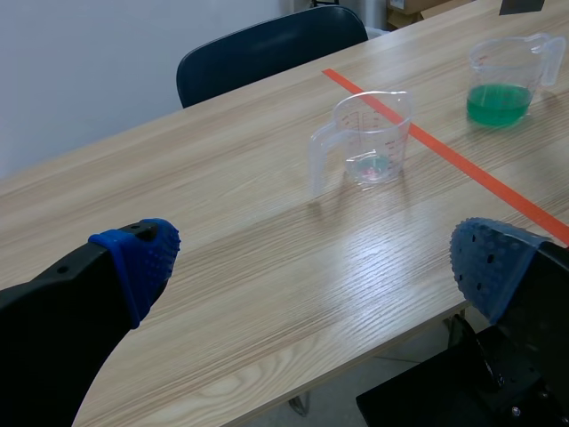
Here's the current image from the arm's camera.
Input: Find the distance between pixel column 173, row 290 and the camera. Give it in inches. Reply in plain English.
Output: Pixel column 173, row 290 lies at roughly 15.0 inches from the camera.
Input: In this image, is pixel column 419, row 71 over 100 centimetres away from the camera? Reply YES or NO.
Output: NO
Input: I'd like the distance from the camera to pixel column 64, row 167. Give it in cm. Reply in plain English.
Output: The camera sees pixel column 64, row 167 at a depth of 62.2 centimetres.
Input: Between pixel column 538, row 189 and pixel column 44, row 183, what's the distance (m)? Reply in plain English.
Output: The direct distance between pixel column 538, row 189 and pixel column 44, row 183 works out to 0.726 metres.
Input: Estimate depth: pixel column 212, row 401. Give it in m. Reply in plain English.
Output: Along the camera's viewing axis, pixel column 212, row 401 is 0.291 metres out.
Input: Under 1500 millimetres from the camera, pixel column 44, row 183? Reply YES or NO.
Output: YES
